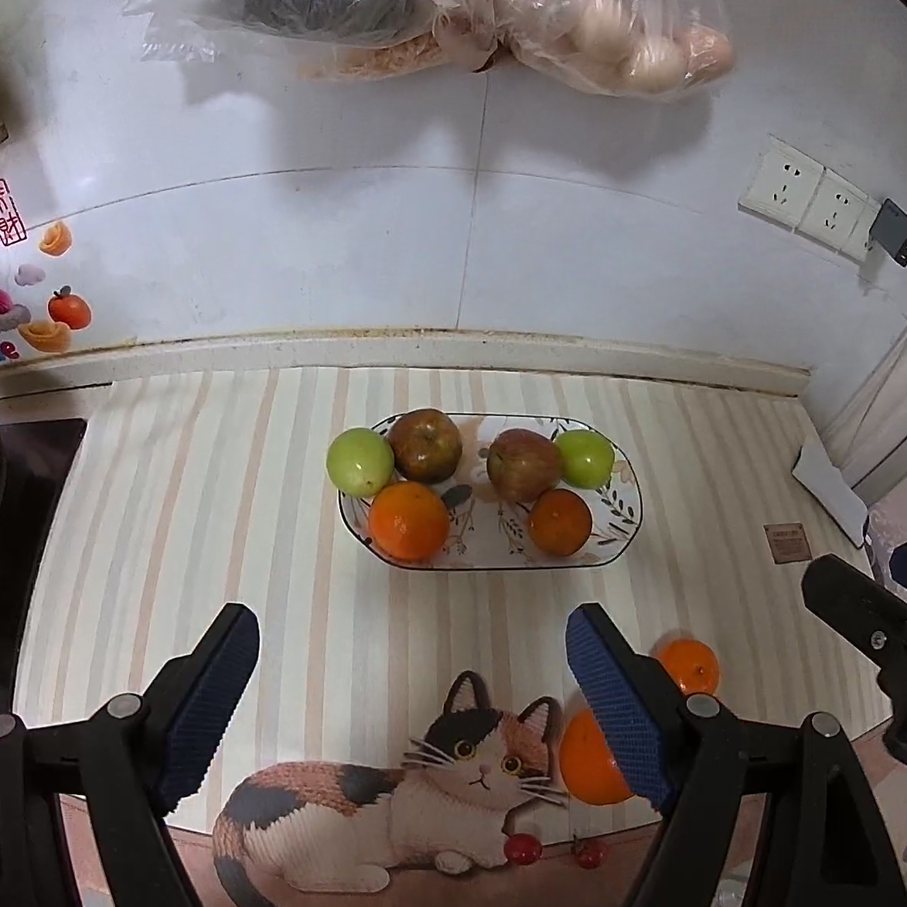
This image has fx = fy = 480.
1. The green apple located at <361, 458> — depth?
36.9 cm.
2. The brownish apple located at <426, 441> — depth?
39.3 cm.
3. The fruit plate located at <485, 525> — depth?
41.7 cm.
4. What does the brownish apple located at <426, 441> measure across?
5.8 cm.
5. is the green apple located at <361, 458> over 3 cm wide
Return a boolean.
True
